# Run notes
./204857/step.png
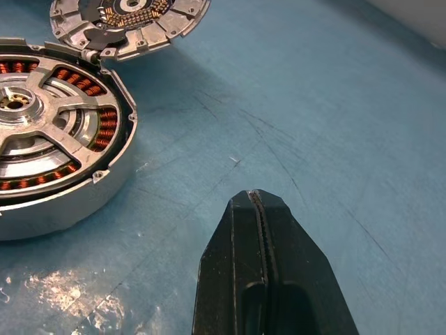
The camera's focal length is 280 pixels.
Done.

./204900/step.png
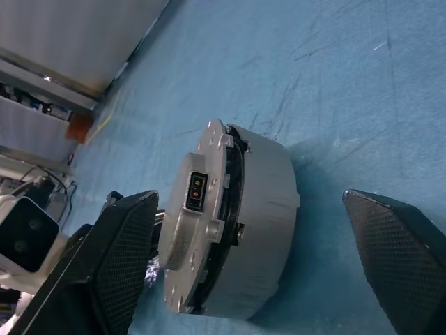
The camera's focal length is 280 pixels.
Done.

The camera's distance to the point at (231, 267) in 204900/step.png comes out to 106 mm.
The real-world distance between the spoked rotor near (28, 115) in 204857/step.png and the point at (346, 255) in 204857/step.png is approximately 177 mm.
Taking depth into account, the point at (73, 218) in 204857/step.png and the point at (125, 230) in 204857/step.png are 23 mm apart.
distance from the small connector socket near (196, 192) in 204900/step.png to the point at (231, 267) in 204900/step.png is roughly 32 mm
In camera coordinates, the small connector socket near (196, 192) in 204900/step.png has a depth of 113 mm.
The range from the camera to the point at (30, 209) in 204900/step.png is 213 mm.
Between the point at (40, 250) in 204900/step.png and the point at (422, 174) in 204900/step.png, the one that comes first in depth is the point at (422, 174) in 204900/step.png.
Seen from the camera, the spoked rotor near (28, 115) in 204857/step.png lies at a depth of 118 mm.
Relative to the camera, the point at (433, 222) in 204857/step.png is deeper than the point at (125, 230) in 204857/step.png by 64 mm.
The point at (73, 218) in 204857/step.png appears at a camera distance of 119 mm.
